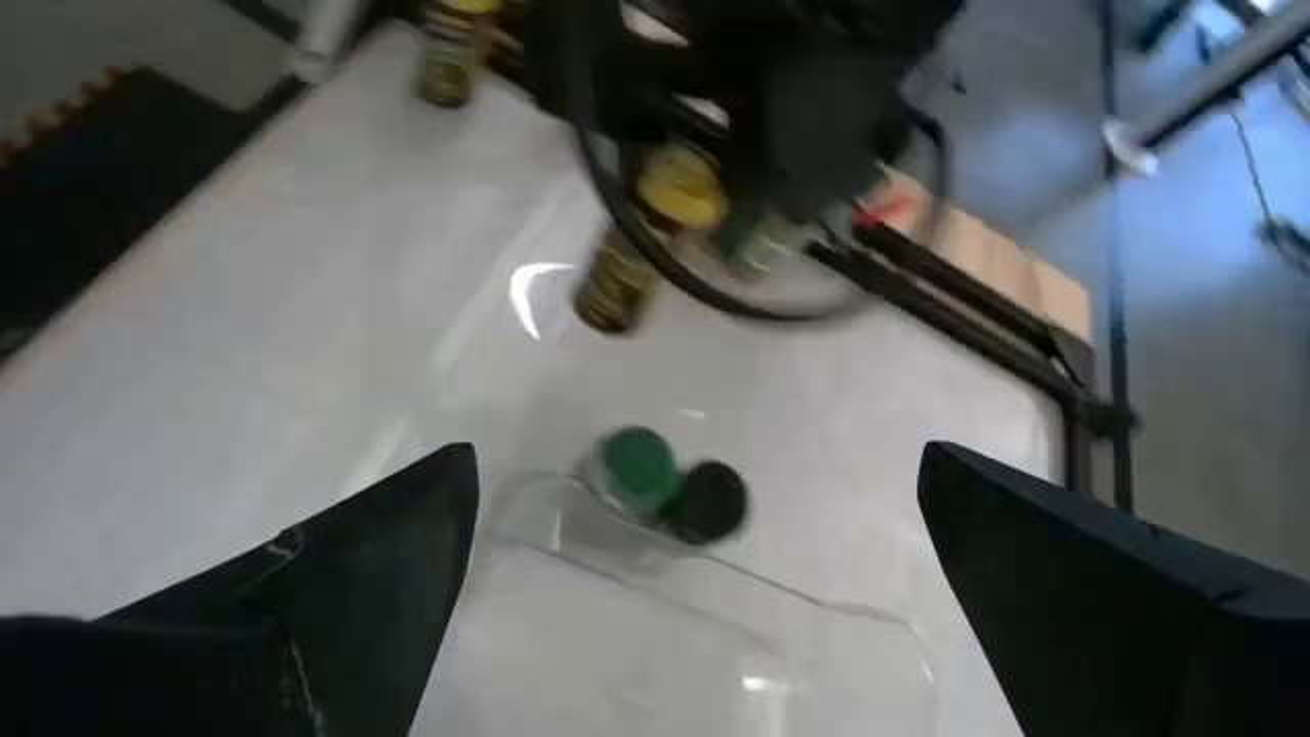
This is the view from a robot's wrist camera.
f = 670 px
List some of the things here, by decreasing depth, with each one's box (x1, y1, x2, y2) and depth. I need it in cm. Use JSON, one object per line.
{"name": "wooden board", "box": [868, 172, 1093, 344], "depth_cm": 71.9}
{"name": "yellow-lidded jar", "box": [418, 0, 499, 109], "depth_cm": 47.4}
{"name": "clear plastic container", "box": [416, 477, 935, 737], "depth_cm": 40.8}

